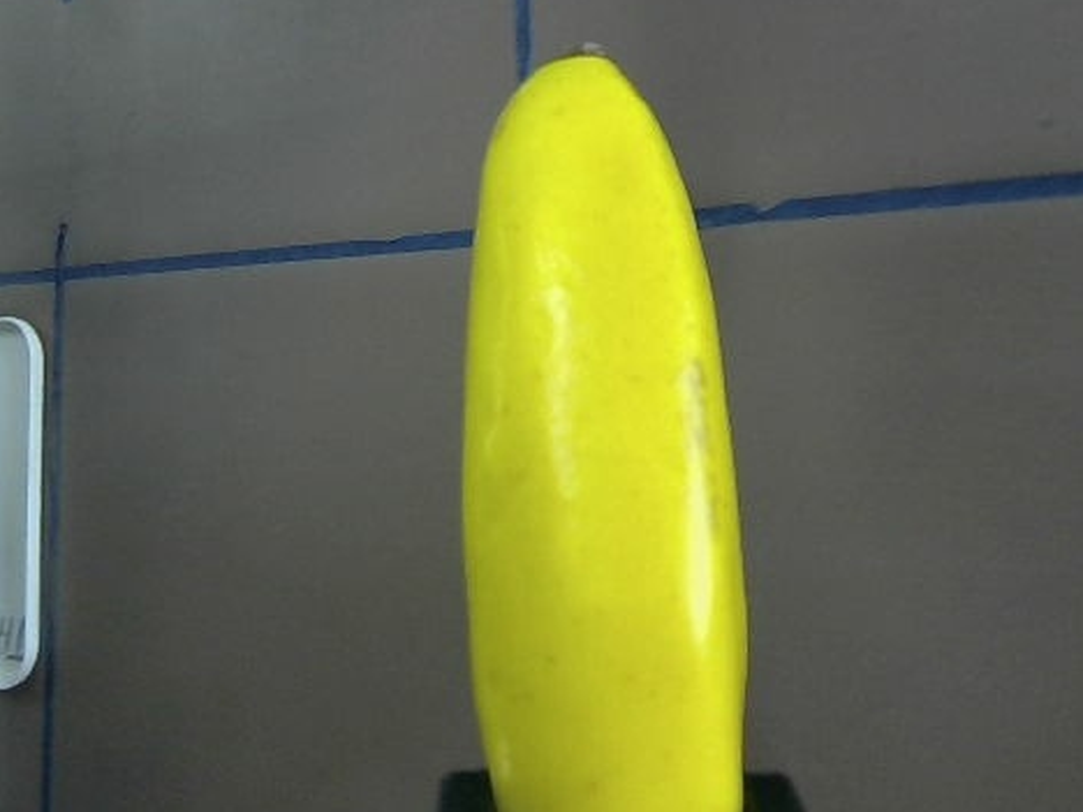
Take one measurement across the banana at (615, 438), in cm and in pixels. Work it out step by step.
Real size ≈ 3.6 cm
Edge pixels: (465, 447), (728, 432)
Apparent size = √((728 - 465)² + (447 - 432)²) = 263 px
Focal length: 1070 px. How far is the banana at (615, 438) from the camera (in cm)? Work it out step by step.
Distance from the camera = focal length · real size / apparent size = 1070 · 3.6 / 263 = 14.6 cm
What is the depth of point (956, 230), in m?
0.47
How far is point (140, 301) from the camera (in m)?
0.74
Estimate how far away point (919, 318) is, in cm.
47.2
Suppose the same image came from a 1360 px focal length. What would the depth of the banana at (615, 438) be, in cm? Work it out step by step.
Distance from the camera = focal length · real size / apparent size = 1360 · 3.6 / 263 = 18.6 cm
